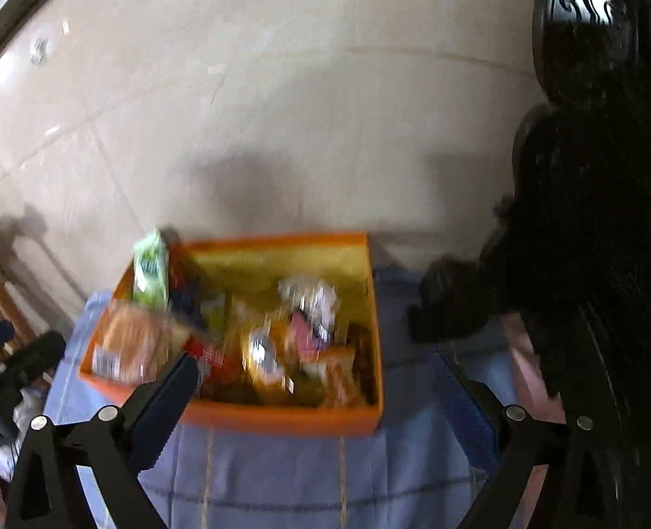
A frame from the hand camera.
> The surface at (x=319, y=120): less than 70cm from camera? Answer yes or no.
Yes.
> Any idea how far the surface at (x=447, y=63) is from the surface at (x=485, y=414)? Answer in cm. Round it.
About 32cm.
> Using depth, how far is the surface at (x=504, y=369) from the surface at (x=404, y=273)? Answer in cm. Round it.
About 21cm.
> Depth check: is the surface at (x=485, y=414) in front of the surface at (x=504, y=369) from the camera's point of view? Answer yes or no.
Yes.
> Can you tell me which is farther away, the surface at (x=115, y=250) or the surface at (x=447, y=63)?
The surface at (x=115, y=250).
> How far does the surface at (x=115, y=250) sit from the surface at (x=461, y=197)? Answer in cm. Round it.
About 54cm.
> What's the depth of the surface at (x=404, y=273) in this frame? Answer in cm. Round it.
About 43cm.
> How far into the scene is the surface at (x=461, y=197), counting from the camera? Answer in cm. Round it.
About 35cm.
